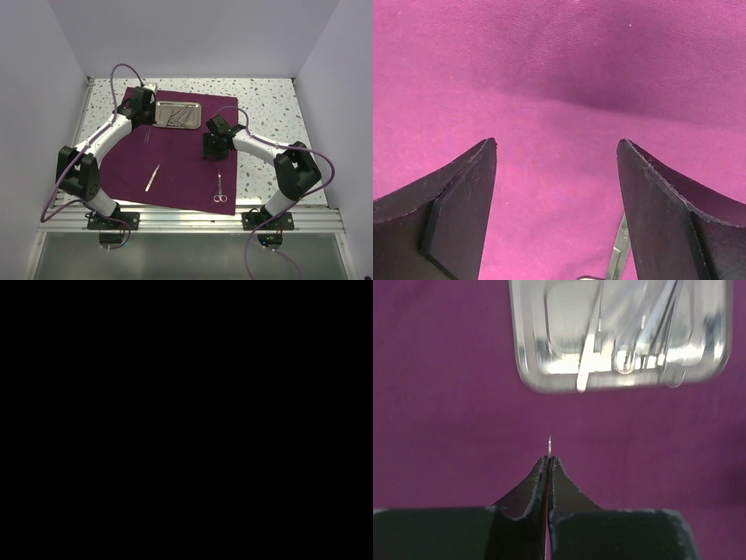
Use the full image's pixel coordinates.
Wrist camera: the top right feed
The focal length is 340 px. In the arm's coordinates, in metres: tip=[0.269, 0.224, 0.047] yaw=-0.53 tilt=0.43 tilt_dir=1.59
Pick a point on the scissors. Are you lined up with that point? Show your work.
Scissors: pixel (613, 277)
Where the gripper would land: (572, 108)
Offset right in the picture ~ 0.032 m
Offset up in the picture ~ -0.144 m
Picture right, in the arm's axes = (cos(yaw), sin(yaw)) = (cos(-0.53), sin(-0.53)) = (0.863, -0.506)
Picture up, in the arm's axes = (-sin(yaw), cos(yaw)) = (0.506, 0.863)
Move = offset right * picture right + offset up * picture up = 0.032 * (0.863, -0.506) + (-0.144) * (0.506, 0.863) = (-0.045, -0.140) m
New position = tip + move = (0.269, 0.224) + (-0.045, -0.140) = (0.224, 0.084) m
Length of the move = sqrt((-0.045)**2 + (-0.140)**2) = 0.147 m
Lined up (within 0.02 m)? 0.147 >= 0.02, so no
